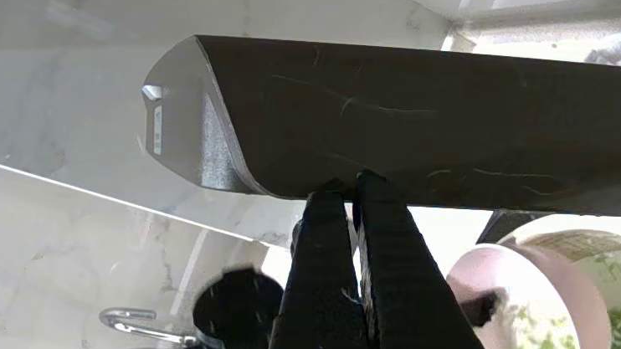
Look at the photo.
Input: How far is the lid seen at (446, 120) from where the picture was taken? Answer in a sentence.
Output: The camera is separated from the lid seen at (446, 120) by 6.3 inches.
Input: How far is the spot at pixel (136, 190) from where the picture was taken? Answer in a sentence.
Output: The camera is separated from the spot at pixel (136, 190) by 28.4 inches.
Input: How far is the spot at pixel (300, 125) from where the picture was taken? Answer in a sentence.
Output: The camera is separated from the spot at pixel (300, 125) by 6.0 inches.
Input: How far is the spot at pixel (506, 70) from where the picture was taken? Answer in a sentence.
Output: The camera is separated from the spot at pixel (506, 70) by 6.7 inches.
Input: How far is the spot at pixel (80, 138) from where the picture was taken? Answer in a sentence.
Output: The camera is separated from the spot at pixel (80, 138) by 27.2 inches.
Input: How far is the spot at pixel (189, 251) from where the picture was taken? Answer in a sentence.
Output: The camera is separated from the spot at pixel (189, 251) by 52.3 inches.
